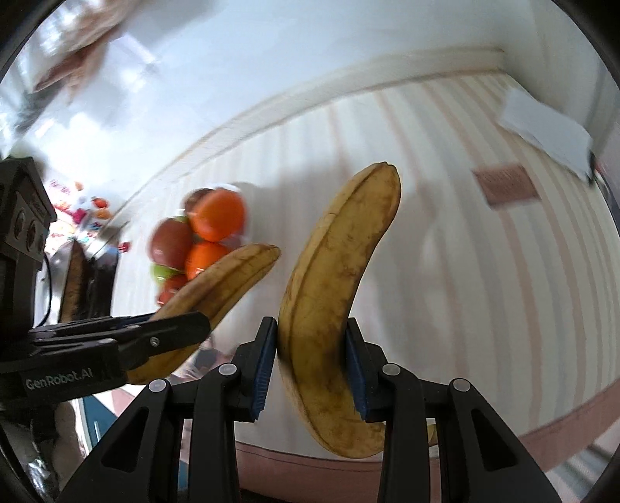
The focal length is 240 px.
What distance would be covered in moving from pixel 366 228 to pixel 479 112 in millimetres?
282

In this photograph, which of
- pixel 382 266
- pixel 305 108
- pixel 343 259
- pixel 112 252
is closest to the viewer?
pixel 343 259

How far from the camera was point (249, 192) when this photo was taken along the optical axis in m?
0.324

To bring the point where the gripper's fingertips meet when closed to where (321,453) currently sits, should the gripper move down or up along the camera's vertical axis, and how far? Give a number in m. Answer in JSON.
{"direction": "down", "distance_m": 0.148}

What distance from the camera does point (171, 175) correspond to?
1.408ft

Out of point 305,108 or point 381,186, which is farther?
point 305,108

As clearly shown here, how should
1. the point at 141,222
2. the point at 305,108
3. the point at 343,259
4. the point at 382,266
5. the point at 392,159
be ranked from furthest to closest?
the point at 141,222
the point at 305,108
the point at 392,159
the point at 382,266
the point at 343,259

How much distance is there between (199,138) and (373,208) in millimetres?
406

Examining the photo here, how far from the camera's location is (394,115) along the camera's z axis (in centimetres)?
25.8

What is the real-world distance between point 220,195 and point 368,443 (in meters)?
0.245

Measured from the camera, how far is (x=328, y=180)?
269 millimetres

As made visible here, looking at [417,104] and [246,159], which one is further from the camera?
[246,159]

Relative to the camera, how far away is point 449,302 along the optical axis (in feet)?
0.580

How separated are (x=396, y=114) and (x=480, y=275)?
22.7 cm

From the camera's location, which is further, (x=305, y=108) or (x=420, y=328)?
(x=305, y=108)

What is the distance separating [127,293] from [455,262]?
59.6 centimetres

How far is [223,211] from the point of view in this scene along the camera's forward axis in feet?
0.743

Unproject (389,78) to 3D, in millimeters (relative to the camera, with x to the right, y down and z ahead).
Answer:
(123, -278, 266)

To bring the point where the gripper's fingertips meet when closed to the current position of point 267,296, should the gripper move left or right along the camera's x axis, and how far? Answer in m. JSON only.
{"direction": "left", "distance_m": 0.044}

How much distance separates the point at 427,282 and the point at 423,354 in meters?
0.062

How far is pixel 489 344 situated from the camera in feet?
0.488

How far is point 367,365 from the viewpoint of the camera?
0.082 meters

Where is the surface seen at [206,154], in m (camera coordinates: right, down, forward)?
(-0.194, -0.208, 0.395)

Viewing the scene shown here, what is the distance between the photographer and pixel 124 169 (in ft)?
1.274

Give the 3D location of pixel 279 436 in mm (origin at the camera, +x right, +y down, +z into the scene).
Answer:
(-30, 181, 200)

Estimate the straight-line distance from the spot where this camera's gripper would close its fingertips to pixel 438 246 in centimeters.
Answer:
14.3

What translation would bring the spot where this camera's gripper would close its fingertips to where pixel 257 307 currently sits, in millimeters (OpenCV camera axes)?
(-56, 13, 130)
